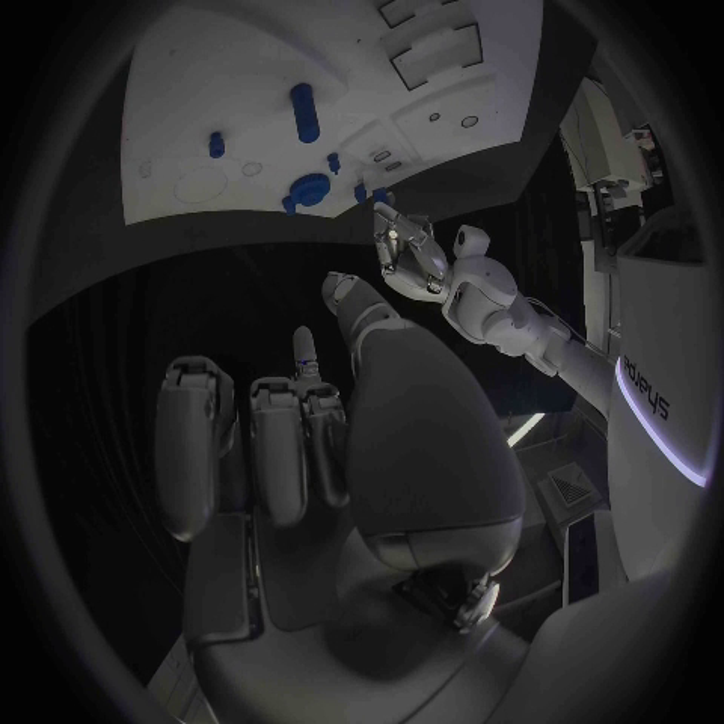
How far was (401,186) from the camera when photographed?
1.113 feet

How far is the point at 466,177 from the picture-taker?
319 millimetres

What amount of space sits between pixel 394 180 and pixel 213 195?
28.6 cm

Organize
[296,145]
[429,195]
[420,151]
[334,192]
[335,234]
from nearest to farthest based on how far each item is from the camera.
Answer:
[296,145]
[420,151]
[334,192]
[429,195]
[335,234]

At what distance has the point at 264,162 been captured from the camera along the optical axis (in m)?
0.174

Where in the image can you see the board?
[227,92]

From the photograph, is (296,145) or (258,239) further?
(258,239)

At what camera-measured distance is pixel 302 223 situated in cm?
41.0

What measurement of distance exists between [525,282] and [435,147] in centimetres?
123.9

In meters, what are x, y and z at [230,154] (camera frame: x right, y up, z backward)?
(-0.124, 0.163, -0.138)

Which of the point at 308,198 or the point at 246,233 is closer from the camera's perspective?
the point at 308,198

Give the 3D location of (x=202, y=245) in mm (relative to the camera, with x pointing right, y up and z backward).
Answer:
(-290, 176, -297)

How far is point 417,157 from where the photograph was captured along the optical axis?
23.5 centimetres

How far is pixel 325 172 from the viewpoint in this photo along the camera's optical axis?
0.777 ft

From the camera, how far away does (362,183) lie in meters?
0.294

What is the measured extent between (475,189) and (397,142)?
0.328m

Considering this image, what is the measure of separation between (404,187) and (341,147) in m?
0.206

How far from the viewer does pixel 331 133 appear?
165mm
